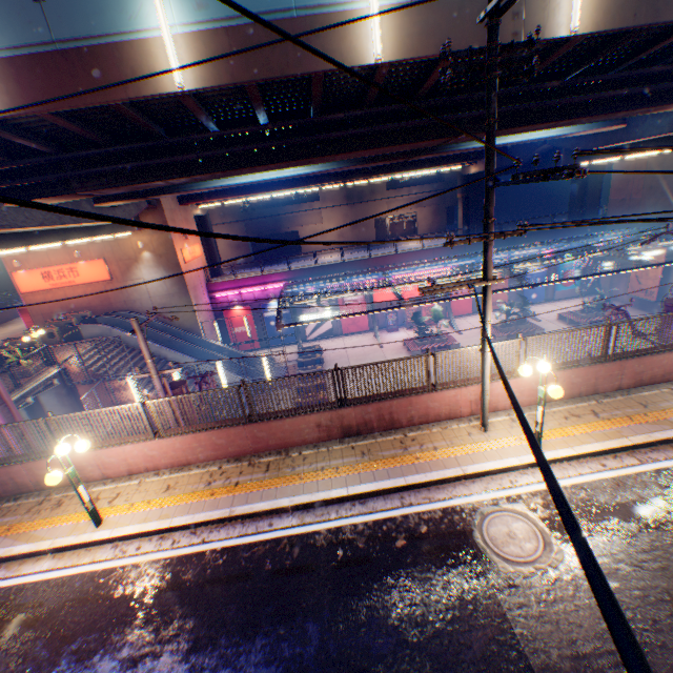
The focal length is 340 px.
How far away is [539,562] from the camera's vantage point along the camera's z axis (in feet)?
19.9

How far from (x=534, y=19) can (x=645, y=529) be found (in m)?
11.8

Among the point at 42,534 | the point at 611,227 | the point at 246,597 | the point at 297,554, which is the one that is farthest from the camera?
the point at 611,227

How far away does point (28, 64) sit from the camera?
791 cm

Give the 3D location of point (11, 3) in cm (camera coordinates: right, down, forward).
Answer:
(-724, -740, 748)

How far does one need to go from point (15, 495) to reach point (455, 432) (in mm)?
12295

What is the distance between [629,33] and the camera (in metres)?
9.25

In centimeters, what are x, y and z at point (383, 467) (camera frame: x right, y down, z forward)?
(117, 327, 840)

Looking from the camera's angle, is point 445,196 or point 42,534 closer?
point 42,534

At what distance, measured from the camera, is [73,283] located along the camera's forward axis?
82.8 feet

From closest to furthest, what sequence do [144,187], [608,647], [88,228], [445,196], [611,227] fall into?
[608,647]
[144,187]
[88,228]
[611,227]
[445,196]

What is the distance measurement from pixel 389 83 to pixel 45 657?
51.8 feet

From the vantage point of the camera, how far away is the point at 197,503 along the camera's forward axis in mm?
8195

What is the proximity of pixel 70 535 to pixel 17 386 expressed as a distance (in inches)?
494

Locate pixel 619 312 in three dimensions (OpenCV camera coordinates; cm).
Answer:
(1244, -104, 1477)

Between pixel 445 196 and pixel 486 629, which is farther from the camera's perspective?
pixel 445 196

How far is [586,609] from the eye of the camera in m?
5.31

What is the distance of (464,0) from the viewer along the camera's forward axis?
26.8 feet

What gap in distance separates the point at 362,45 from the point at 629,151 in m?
6.57

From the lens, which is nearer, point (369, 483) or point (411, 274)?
point (369, 483)

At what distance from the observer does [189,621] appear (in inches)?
235

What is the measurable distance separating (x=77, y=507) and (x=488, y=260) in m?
11.7

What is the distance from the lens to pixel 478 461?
8156 millimetres
